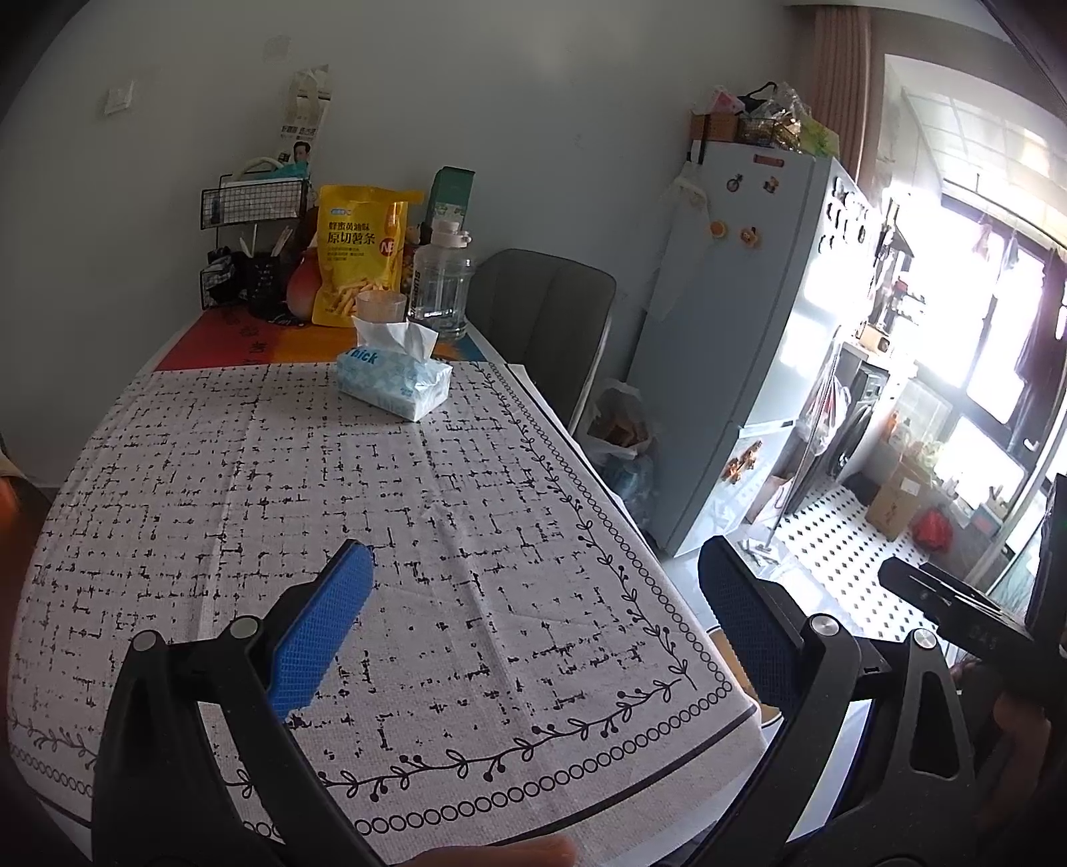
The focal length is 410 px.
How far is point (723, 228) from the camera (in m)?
1.05
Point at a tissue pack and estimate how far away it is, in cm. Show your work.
Position in the image: (391, 371)
Edges: (379, 406), (414, 324)
Span in the image = sqrt((414 - 379)^2 + (406 - 324)^2) = 89 px
Actual span ≈ 11.5 cm
Depth = focal length * actual span / span in the image = 410 * 11.5 / 89 = 53.0 cm
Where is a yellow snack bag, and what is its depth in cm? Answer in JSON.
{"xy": [361, 221], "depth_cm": 66.2}
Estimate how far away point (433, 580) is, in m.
0.32
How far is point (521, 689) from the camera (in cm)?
24.9
